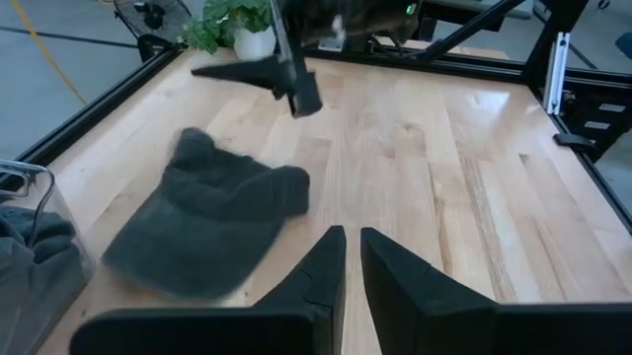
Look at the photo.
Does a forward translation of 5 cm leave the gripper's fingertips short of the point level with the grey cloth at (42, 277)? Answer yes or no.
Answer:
Yes.
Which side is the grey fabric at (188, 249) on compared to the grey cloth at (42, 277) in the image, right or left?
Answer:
Right.
